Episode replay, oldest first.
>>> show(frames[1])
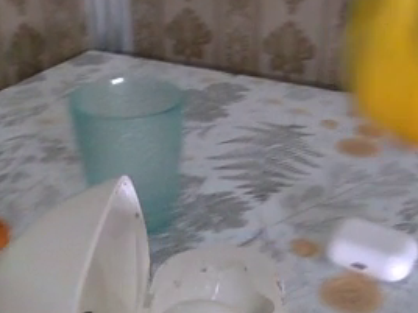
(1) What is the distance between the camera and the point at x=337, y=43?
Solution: Close to 28.9 inches.
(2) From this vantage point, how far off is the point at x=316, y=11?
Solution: Around 28.8 inches.
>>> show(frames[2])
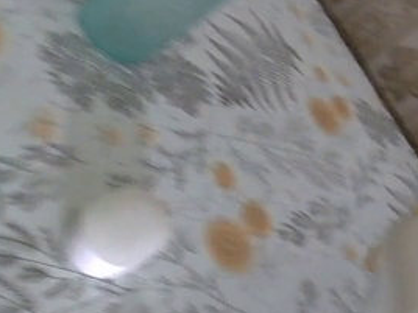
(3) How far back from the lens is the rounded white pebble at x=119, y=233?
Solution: I'd say 12.3 inches.
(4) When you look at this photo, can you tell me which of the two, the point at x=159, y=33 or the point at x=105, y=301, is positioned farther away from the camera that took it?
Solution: The point at x=159, y=33, I'd say.
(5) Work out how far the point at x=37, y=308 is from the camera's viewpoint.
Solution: It's roughly 11.5 inches from the lens.
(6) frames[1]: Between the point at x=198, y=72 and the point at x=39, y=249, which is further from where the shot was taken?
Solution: the point at x=198, y=72
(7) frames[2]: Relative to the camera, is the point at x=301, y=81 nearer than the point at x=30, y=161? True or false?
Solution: false
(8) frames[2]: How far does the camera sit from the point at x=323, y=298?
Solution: Around 17.4 inches.
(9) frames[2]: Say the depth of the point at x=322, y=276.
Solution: The depth is 17.8 inches.
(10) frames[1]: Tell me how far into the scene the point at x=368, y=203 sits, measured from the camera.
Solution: Around 18.7 inches.
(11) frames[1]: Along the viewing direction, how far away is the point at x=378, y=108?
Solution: Maybe 4.6 inches.
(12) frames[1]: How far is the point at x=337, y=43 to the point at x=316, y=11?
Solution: I get 1.8 inches.
